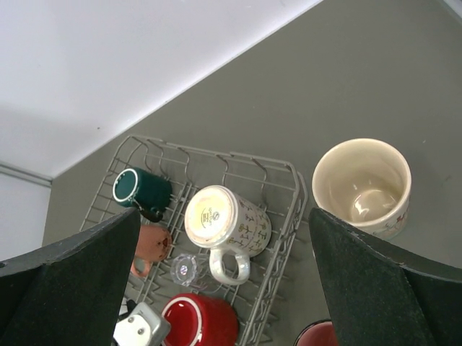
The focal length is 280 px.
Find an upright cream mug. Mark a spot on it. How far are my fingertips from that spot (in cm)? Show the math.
Where the fingertips would meet: pixel (223, 213), depth ~ 14.9 cm
Upright cream mug: pixel (363, 186), depth ~ 38.4 cm
Ahead = object depth - fingertip depth = 38.4 - 14.9 = 23.5 cm
Right of the fingertips ~ 18.5 cm
Down from the fingertips ~ -0.5 cm
Total distance = sqrt(ahead**2 + right**2 + down**2) = sqrt(23.5**2 + 18.5**2 + (-0.5)**2) = 29.9 cm
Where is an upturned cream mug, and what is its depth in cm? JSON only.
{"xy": [224, 220], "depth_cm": 36.6}
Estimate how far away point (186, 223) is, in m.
0.396
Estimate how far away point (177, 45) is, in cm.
65.2
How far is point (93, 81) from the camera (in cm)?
69.6
